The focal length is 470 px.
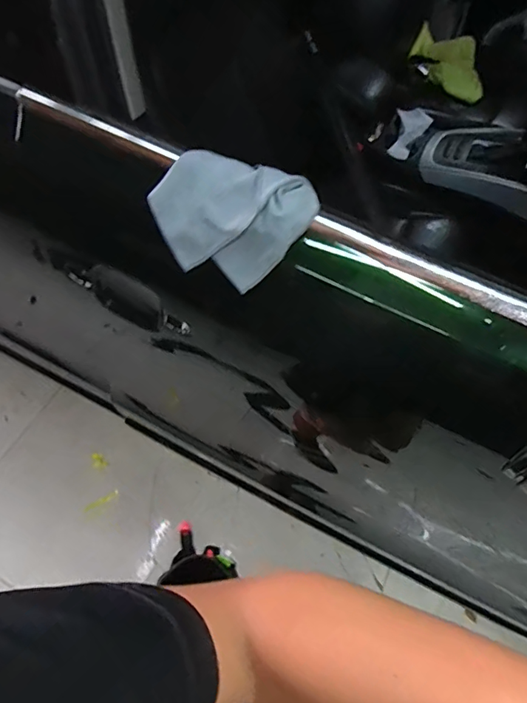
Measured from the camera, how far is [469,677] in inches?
7.41

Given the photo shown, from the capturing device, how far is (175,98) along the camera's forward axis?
1.226 meters

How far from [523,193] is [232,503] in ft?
3.683

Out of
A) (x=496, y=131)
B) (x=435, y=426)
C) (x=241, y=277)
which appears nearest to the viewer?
(x=241, y=277)

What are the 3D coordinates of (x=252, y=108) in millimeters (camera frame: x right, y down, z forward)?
(-33, -709, 1376)

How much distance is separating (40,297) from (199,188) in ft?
4.059

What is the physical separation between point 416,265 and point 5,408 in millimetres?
1485

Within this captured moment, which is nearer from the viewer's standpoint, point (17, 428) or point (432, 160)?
point (432, 160)

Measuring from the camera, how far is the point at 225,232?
0.530m

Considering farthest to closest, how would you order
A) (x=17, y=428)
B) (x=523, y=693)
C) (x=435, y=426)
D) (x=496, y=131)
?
(x=17, y=428), (x=496, y=131), (x=435, y=426), (x=523, y=693)

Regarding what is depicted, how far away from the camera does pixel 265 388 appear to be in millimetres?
1132

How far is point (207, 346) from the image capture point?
1.123 m

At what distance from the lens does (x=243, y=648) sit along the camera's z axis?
0.234m

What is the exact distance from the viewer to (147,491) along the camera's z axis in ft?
4.787

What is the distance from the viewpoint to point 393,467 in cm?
99.4

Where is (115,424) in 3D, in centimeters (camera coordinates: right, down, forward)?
(-47.6, 23.6, 152.1)

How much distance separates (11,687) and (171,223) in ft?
1.535

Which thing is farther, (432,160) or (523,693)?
(432,160)

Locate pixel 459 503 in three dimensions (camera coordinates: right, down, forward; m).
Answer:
(0.375, 0.291, 0.902)

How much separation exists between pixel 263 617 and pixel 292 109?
151.8 centimetres

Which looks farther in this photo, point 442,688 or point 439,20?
point 439,20

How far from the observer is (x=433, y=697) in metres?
0.189

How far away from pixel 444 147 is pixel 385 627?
127.0 cm
